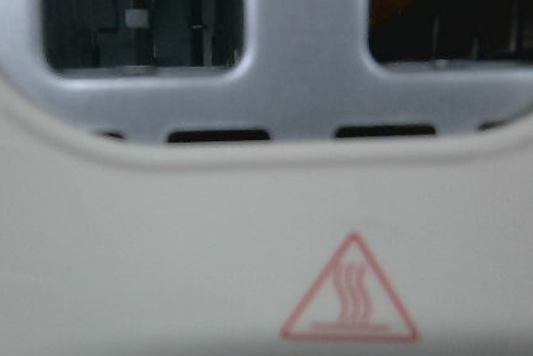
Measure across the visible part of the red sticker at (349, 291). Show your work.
Actual span ≈ 1.4 cm
Opposite edges: (349, 235), (349, 341)
Span in pixels = 341 - 235 = 106 px
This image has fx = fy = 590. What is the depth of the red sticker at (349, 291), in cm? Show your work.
Depth = focal length · actual span / span in pixels = 590 · 1.4 / 106 = 7.8 cm
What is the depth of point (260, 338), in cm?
7.5
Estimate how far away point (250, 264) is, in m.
0.07
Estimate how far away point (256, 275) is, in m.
0.07
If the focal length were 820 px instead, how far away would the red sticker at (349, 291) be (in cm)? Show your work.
Depth = focal length · actual span / span in pixels = 820 · 1.4 / 106 = 10.8 cm
